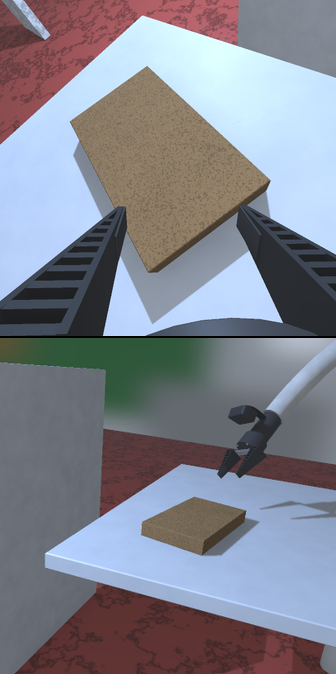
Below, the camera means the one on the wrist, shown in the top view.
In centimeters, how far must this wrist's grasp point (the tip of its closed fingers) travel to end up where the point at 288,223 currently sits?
12.4

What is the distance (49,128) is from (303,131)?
350 mm

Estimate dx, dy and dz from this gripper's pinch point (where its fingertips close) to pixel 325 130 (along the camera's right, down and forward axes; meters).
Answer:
(0.152, -0.066, 0.096)

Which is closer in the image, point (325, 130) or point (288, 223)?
point (288, 223)

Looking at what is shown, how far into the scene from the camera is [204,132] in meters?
0.219

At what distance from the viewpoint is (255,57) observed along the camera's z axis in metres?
0.281

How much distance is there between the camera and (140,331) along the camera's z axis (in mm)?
185

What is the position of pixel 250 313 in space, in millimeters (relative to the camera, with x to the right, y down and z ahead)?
(67, 118, 170)

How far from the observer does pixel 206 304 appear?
0.593 ft

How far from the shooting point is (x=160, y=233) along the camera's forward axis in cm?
18.7

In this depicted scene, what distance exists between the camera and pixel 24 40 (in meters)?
1.894

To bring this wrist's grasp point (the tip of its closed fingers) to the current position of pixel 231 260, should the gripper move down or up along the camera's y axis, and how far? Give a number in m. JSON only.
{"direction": "down", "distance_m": 0.055}

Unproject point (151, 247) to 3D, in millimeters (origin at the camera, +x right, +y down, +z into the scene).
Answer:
(-15, 70, 184)

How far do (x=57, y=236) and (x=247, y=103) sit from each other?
10.88 inches

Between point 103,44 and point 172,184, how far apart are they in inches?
65.42

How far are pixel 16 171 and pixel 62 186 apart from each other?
3.81 inches

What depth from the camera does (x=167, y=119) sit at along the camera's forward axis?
0.785 ft

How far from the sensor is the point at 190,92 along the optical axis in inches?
11.26

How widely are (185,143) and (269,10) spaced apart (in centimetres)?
55.5

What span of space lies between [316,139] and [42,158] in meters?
0.347

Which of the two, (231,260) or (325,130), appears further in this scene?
(325,130)

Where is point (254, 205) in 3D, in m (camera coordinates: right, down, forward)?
(0.084, 0.036, 0.204)

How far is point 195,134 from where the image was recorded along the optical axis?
22.2cm
